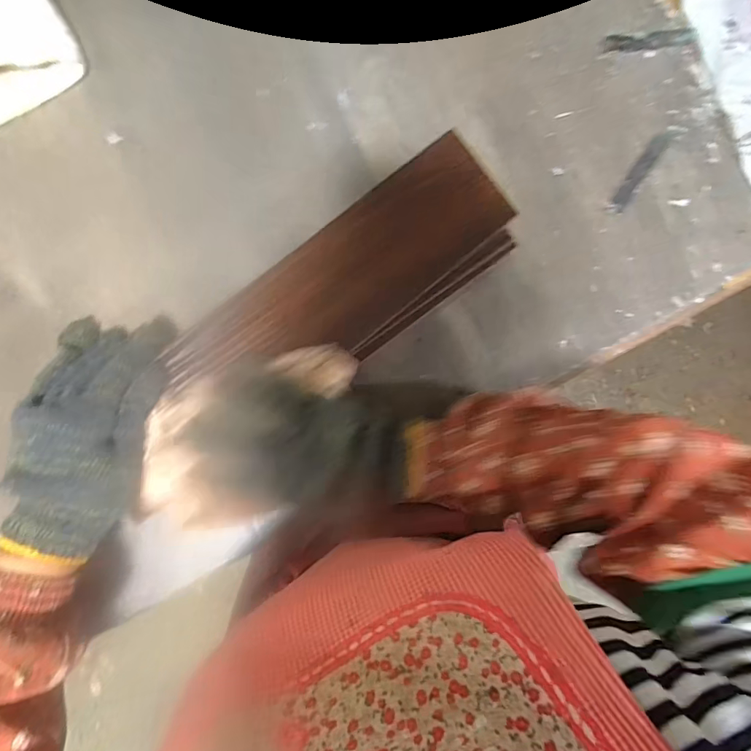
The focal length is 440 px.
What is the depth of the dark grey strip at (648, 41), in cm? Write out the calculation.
Edge pixels: (601, 45), (695, 36)
Real size ~ 8.9 cm
Size in the image = sqrt((695 - 601)**2 + (45 - 36)**2) = 94 px
Distance from the camera = focal length * real size / size in the image = 440 * 8.9 / 94 = 41.7 cm
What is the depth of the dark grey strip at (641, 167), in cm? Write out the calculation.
Edge pixels: (667, 131), (613, 210)
Real size ~ 9.0 cm
Size in the image = sqrt((667 - 613)**2 + (210 - 131)**2) = 96 px
Distance from the camera = focal length * real size / size in the image = 440 * 9.0 / 96 = 41.2 cm
